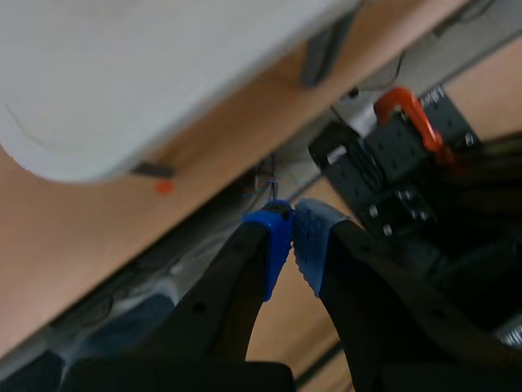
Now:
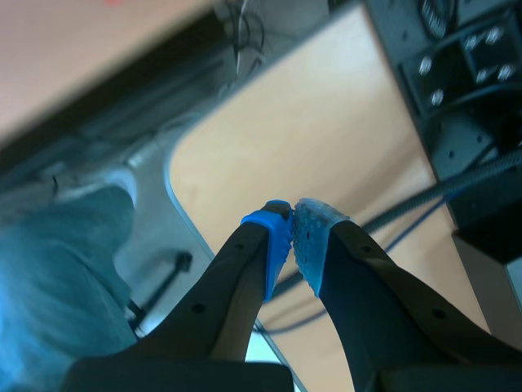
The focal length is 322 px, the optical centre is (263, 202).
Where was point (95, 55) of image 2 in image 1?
[157, 225]
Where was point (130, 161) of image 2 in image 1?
[172, 270]
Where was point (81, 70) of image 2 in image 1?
[149, 235]
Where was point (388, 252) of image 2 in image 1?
hidden
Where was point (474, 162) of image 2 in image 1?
[430, 270]
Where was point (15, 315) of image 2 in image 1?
out of view
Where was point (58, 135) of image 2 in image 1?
[124, 268]
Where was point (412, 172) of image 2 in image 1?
hidden
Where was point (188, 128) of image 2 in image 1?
hidden
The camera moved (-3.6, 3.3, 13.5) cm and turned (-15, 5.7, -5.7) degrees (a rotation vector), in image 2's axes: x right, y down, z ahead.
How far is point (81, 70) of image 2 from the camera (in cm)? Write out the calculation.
In image 1: (149, 235)
Lens distortion: small
Without the rotation = (149, 235) rotated by (15, -5.7, 5.7) degrees = (111, 136)
Disparity in y = 136 - 70 = 66 px
Pixels from centre = 136 - 202 = -66 px
Depth = (focal length * move down - pixels from centre * move ahead) / disparity = (322 * 3.3 - (-66) * 13.5) / 66 = (1062.6 - (-891)) / 66 = 1953.6 / 66 = 29.6 cm
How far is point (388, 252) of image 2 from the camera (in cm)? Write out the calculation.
In image 1: hidden, so can't triangulate
Depth by eye ~ 34.3 cm
